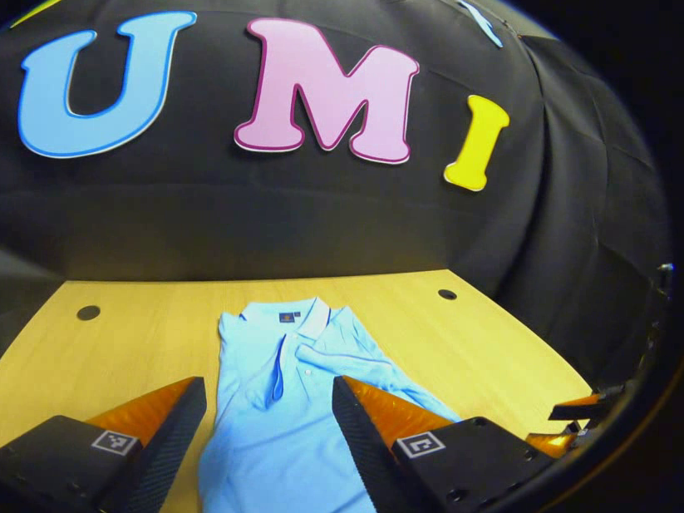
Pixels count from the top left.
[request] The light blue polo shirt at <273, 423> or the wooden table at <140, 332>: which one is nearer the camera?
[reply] light blue polo shirt
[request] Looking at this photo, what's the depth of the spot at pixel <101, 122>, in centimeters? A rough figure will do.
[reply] 23
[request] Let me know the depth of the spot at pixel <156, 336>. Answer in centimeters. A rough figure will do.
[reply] 33
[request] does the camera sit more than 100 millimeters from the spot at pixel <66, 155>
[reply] Yes
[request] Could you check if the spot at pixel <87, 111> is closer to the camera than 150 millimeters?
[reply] No
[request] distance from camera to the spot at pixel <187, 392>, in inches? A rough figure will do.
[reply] 4
